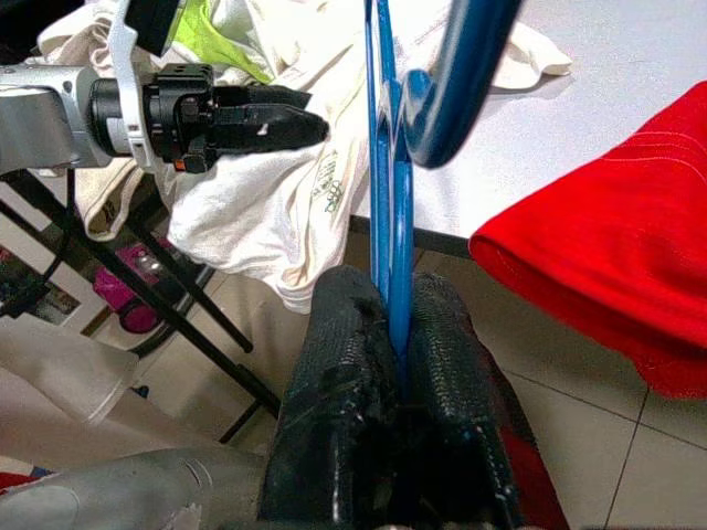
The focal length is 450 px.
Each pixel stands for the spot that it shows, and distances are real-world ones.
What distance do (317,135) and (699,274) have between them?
203mm

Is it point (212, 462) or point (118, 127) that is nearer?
point (118, 127)

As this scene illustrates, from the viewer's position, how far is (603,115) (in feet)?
0.815

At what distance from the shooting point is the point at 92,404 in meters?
0.539

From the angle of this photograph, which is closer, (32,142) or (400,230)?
(400,230)

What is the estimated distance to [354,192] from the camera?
26.9 centimetres

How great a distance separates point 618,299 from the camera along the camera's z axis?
0.573 ft

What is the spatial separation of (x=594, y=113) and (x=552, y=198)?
0.257ft

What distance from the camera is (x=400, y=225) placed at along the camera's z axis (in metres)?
0.070

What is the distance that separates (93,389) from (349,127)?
473mm

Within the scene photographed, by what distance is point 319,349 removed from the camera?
0.064 metres

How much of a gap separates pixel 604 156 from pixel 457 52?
0.210m

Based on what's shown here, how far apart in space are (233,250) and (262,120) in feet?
0.301

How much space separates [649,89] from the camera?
0.249 metres

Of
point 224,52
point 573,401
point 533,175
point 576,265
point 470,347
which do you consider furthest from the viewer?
point 573,401

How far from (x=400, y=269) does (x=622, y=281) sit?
0.478 feet

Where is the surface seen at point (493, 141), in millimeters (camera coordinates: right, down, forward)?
(85, -73, 268)

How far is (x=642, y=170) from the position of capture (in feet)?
0.655

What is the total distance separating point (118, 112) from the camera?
0.256 m

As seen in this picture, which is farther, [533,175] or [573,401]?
[573,401]

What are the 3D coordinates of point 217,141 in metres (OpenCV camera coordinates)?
(-0.082, -0.073, 0.270)

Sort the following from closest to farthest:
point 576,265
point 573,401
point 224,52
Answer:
point 576,265, point 224,52, point 573,401

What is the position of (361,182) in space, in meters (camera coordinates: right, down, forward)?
(0.006, -0.050, 0.278)
